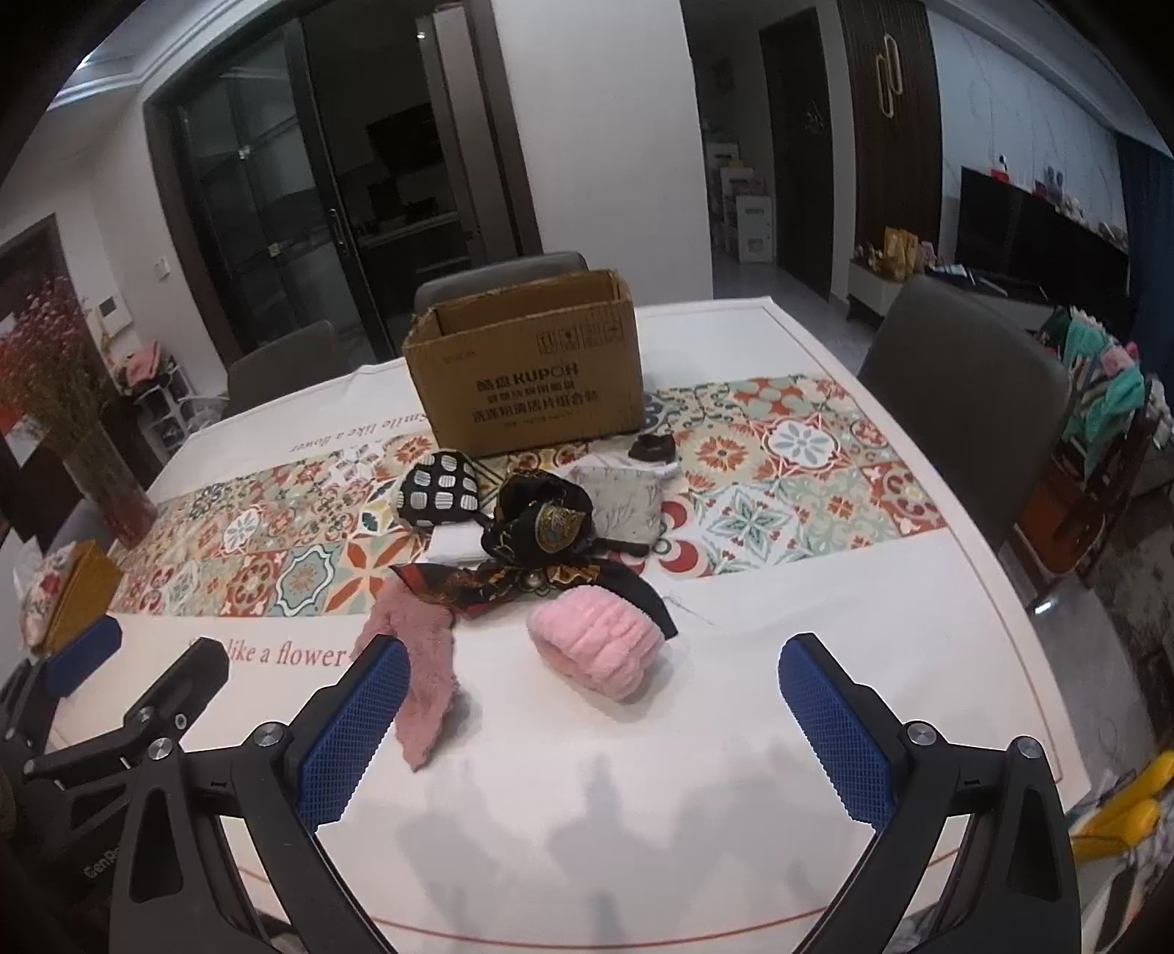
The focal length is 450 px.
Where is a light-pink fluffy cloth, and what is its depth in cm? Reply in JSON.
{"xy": [588, 634], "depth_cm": 26.5}
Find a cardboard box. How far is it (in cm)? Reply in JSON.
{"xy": [536, 362], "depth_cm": 42.3}
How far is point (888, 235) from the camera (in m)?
1.73
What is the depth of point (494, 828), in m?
0.23
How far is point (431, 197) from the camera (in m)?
2.92
